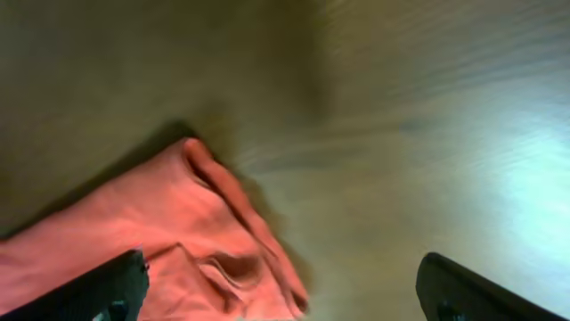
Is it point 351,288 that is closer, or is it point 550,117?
point 550,117

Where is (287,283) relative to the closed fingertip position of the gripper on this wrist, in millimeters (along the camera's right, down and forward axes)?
(4, 53, 111)

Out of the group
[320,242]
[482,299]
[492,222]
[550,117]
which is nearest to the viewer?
[482,299]

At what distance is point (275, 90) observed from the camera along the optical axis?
0.14 meters

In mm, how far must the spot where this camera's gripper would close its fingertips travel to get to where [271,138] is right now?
79

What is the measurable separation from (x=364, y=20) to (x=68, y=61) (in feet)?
0.55

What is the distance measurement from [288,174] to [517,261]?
13.4 centimetres

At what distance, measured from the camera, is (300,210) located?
17.6 centimetres

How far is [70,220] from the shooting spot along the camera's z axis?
22.7 cm

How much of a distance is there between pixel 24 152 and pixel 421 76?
0.27m

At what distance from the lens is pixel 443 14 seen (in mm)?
114

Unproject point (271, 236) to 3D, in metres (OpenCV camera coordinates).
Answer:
(-0.007, 0.051, 0.190)

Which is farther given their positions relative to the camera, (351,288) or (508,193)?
(351,288)

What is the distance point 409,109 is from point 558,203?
0.280 ft

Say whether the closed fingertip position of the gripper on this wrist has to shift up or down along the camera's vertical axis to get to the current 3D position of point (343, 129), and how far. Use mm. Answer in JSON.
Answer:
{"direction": "up", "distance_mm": 50}

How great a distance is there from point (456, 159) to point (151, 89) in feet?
0.54

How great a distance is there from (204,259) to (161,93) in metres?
0.12

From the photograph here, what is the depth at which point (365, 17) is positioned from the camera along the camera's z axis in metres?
0.12

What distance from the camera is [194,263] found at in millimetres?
213

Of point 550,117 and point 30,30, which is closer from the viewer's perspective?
point 550,117

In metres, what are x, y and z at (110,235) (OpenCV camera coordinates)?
(-0.133, 0.059, 0.223)

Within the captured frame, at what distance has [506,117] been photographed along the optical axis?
0.410 feet

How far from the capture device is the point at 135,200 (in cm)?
19.8

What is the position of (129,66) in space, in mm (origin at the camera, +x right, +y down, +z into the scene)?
(-85, -51, 159)

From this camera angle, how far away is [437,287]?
8.4 cm

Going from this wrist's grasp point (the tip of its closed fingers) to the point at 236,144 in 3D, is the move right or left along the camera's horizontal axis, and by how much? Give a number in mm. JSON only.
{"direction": "left", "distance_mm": 26}

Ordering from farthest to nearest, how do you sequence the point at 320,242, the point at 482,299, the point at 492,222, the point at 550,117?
the point at 320,242 → the point at 492,222 → the point at 550,117 → the point at 482,299
